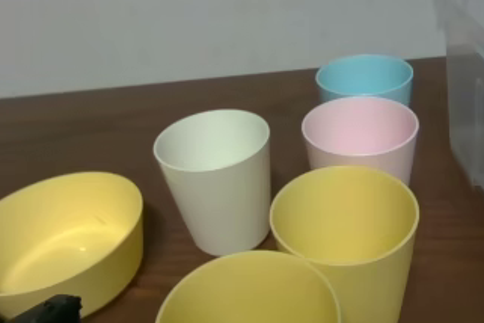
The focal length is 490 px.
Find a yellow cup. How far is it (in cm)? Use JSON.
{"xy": [346, 209], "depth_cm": 29.3}
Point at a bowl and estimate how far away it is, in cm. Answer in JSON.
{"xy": [52, 243], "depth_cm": 36.9}
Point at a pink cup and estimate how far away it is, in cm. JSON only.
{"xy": [359, 129], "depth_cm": 35.6}
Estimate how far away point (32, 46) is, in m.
0.591
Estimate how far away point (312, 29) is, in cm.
58.9
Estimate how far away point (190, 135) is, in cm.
35.3
